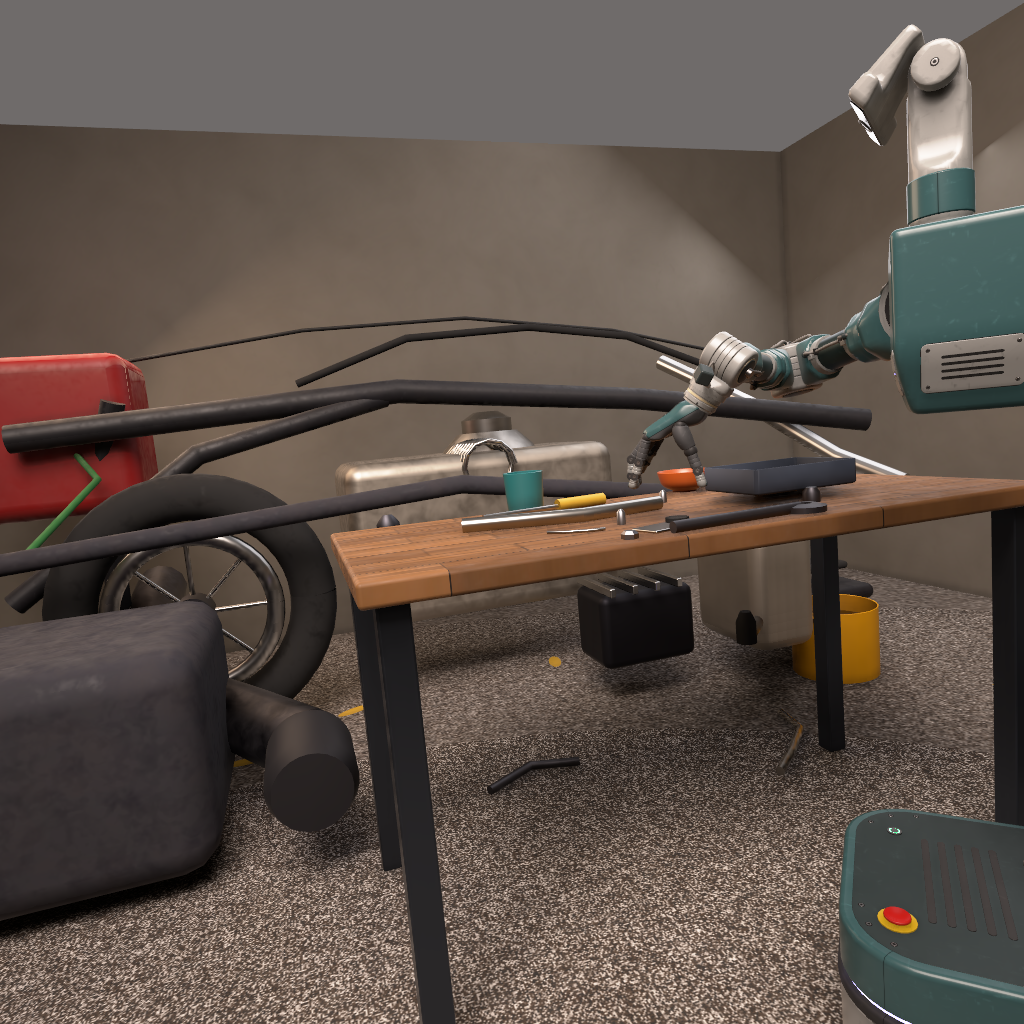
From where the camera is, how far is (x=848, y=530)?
1185 millimetres

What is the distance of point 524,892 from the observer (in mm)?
1437

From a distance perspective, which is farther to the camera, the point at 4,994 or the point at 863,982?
the point at 4,994

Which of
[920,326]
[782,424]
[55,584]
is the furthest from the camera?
[782,424]

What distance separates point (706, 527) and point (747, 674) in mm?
1577

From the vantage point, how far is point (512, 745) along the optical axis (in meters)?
2.115

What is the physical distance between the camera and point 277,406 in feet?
8.021

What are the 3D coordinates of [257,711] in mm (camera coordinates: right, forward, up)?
(-639, 1769, -501)

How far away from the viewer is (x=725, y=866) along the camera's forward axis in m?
1.462

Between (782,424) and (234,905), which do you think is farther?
(782,424)

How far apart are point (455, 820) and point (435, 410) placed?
2280mm

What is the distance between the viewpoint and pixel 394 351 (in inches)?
138.43

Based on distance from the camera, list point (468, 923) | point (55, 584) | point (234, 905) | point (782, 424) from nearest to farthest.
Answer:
point (468, 923)
point (234, 905)
point (55, 584)
point (782, 424)

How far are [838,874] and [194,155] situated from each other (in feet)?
11.798

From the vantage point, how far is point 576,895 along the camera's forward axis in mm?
1413

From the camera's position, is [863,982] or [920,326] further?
[863,982]

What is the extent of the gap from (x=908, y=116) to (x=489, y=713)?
1979 mm

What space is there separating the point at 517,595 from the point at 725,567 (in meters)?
0.738

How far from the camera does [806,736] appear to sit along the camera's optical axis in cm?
200.2

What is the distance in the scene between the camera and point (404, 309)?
11.530 ft

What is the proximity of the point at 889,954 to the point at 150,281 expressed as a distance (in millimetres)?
3486

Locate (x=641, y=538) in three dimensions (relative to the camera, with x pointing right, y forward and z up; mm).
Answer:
(202, 1098, -41)

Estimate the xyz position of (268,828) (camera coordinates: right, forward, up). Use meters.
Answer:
(-0.612, 1.771, -0.796)
